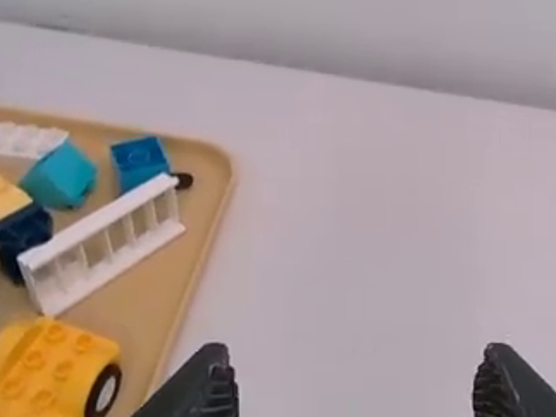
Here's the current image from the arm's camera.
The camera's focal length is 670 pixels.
Query: What's the range from the camera to the surface at [164, 364]? Reply in plain English.
Result: The camera is 37.0 cm from the surface at [164, 364].
Query: What's the range from the camera to the wooden tray at pixel [155, 293]? Reply in plain English.
Result: The camera is 40.6 cm from the wooden tray at pixel [155, 293].
Query: What's the range from the camera to the surface at [436, 367]? Reply in plain English.
Result: The camera is 37.6 cm from the surface at [436, 367].
Query: What's the range from the camera to the surface at [186, 290]? Reply in plain English.
Result: The camera is 40.1 cm from the surface at [186, 290].
